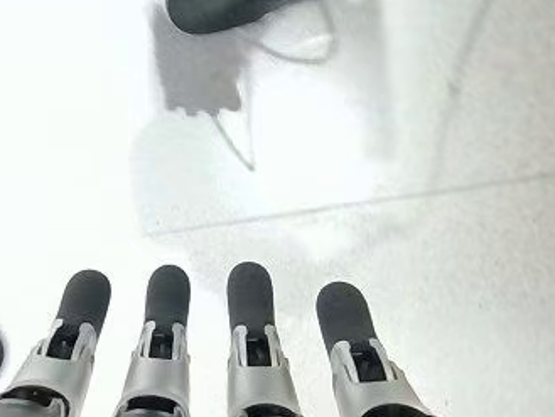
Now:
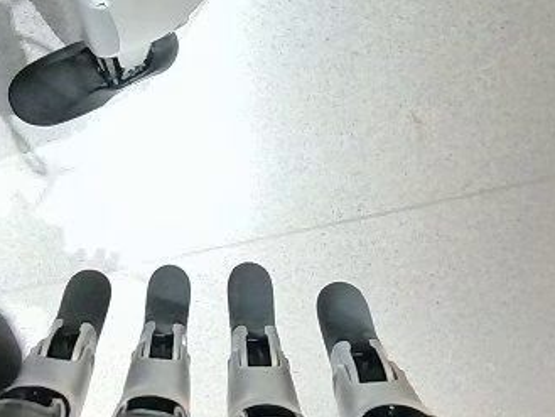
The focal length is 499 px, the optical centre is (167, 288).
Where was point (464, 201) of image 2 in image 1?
[519, 186]
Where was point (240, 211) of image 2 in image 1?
[243, 192]
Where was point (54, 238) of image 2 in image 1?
[62, 214]
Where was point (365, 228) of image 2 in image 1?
[388, 215]
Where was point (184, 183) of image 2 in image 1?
[184, 161]
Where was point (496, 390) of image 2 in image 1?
out of view
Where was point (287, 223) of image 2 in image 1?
[295, 206]
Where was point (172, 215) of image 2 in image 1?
[173, 194]
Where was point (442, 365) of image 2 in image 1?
[489, 381]
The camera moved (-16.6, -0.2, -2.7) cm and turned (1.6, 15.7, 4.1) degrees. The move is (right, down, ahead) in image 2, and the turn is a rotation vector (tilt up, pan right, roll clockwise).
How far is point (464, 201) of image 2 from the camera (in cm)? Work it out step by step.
Match in image 1: (519, 186)
Lens distortion: small
Without the rotation = (519, 186) rotated by (-1.6, -15.7, -4.1) degrees = (336, 196)
Parallax in x = 336 − 464 = -128 px
Pixels from centre = 336 − 167 = 169 px
Depth = (focal length × move right − pixels from centre × move ahead) / parallax = (499 × (-16.6) − 169 × (-2.7)) / (-128) = (-8283.4 − (-456.3)) / (-128) = -7827.1 / (-128) = 61.1 cm
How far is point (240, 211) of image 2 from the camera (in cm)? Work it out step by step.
Match in image 1: (243, 192)
Lens distortion: small
Without the rotation = (243, 192) rotated by (-1.6, -15.7, -4.1) degrees = (99, 206)
Parallax in x = 99 − 240 = -141 px
Pixels from centre = 99 − 167 = -68 px
Depth = (focal length × move right − pixels from centre × move ahead) / parallax = (499 × (-16.6) − (-68) × (-2.7)) / (-141) = (-8283.4 − 183.6) / (-141) = -8467 / (-141) = 60.0 cm
